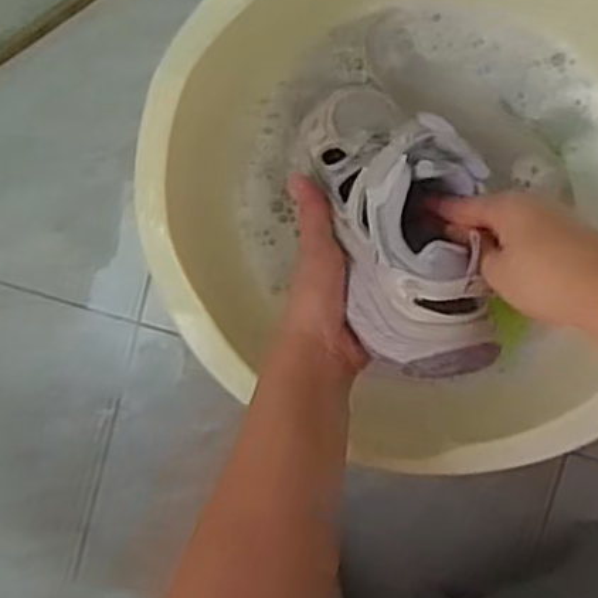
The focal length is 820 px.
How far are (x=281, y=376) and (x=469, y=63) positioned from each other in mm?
315

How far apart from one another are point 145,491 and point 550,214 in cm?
54.6

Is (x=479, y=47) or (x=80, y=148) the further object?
(x=80, y=148)

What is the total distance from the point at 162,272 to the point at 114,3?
1.066 ft

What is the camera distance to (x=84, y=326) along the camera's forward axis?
2.683ft

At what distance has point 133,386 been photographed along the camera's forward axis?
826 millimetres

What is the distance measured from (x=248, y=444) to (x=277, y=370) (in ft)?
0.158

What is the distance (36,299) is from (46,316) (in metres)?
0.019

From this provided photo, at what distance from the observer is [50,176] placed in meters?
0.849

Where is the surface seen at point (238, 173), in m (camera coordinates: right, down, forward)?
(-0.049, -0.103, 0.679)

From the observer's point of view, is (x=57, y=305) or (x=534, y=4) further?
(x=57, y=305)

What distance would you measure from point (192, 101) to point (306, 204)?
0.375 ft

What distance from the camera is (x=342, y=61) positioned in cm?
66.1

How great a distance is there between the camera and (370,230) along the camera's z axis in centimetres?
51.9

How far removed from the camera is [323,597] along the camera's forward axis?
474 mm

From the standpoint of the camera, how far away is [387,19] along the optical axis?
0.649 meters

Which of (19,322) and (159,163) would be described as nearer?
(159,163)

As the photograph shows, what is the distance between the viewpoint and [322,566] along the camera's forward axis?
0.479 m

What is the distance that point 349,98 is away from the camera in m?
0.594

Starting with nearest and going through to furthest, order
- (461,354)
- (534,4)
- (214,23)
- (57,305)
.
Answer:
(461,354), (214,23), (534,4), (57,305)

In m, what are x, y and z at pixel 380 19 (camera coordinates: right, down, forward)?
(0.065, -0.225, 0.650)

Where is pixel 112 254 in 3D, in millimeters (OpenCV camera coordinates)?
(-197, -48, 888)

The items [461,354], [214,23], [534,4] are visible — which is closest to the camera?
[461,354]
